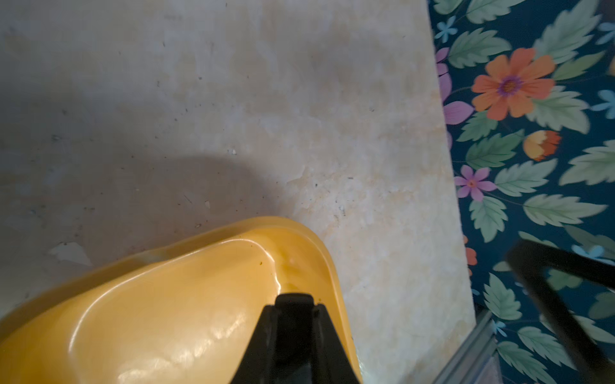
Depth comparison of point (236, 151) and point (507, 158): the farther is point (507, 158).
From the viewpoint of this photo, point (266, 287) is 7.2 in away.
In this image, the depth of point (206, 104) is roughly 6.7 in.
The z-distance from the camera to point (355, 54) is 10.1 in.
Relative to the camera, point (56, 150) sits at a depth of 5.0 in.
